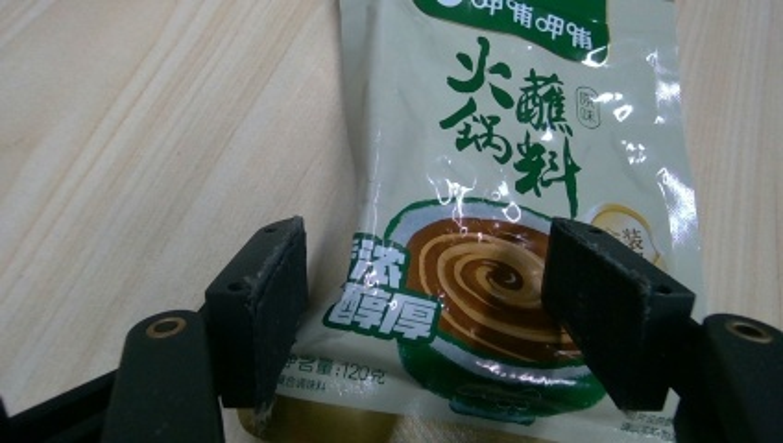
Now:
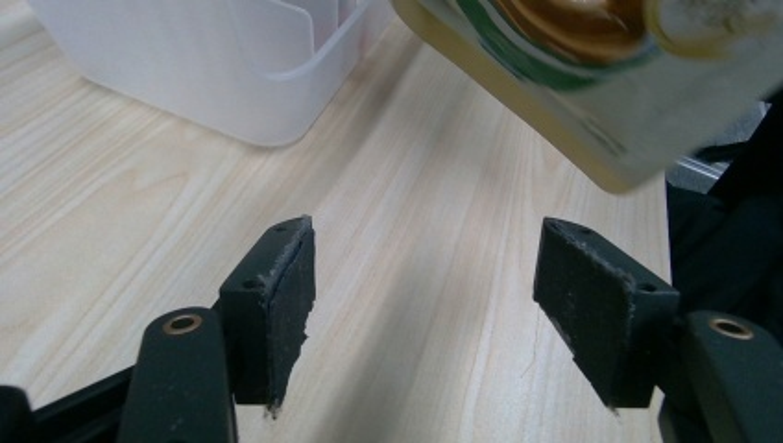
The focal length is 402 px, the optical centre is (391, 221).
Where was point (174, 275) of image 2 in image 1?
[193, 90]
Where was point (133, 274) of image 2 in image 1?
[142, 86]
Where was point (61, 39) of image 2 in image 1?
out of view
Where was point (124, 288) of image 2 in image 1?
[134, 103]
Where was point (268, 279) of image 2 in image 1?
on the gripper
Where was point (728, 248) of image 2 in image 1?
out of view
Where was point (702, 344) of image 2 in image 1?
on the gripper
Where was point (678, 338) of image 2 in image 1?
on the gripper
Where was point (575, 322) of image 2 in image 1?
on the gripper
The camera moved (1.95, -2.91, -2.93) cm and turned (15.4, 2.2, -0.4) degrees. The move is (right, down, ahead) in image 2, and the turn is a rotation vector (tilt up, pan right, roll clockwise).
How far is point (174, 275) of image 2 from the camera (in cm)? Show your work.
Same point in image 1: (193, 90)
Lens distortion: small
With the camera's turn undone = (193, 90) rotated by (-15.4, -2.2, 0.4) degrees = (184, 200)
Shift in y = 200 - 275 = -75 px
Pixels from centre = 200 - 221 = -21 px
Depth = (focal length * move down - pixels from centre * move ahead) / shift = (402 * (-2.91) - (-21) * (-2.93)) / (-75) = (-1169.82 - 61.53) / (-75) = -1231.35 / (-75) = 16.4 cm
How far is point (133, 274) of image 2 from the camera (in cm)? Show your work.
Same point in image 1: (142, 86)
Lens distortion: small
With the camera's turn undone = (142, 86) rotated by (-15.4, -2.2, 0.4) degrees = (134, 195)
Shift in y = 195 - 274 = -79 px
Pixels from centre = 195 - 221 = -26 px
Depth = (focal length * move down - pixels from centre * move ahead) / shift = (402 * (-2.91) - (-26) * (-2.93)) / (-79) = (-1169.82 - 76.18) / (-79) = -1246 / (-79) = 15.8 cm
